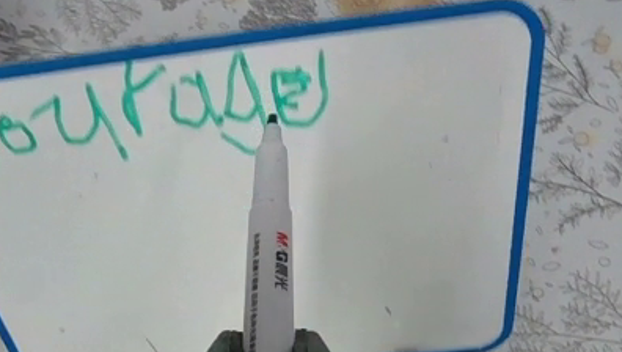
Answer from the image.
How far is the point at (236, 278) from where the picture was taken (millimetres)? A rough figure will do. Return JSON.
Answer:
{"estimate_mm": 352}
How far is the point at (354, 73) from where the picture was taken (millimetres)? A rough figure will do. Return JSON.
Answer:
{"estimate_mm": 287}
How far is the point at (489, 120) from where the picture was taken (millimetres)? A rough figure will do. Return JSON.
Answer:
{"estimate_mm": 295}
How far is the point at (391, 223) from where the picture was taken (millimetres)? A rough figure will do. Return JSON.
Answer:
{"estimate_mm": 321}
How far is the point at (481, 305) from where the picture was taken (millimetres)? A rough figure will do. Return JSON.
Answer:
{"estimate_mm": 342}
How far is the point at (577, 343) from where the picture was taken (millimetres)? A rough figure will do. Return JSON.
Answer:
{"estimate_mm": 419}
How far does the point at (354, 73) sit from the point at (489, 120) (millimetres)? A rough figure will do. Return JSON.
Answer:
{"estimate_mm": 61}
